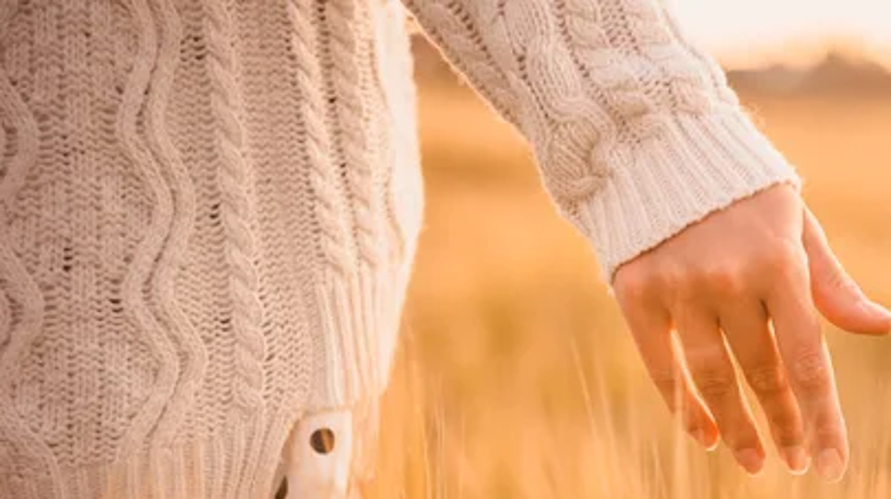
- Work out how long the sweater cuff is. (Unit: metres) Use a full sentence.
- Measured end to end, the sweater cuff is approximately 0.100 metres.
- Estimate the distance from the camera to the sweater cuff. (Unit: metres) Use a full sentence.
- Along the camera's viewing axis, the sweater cuff is 0.878 metres out.
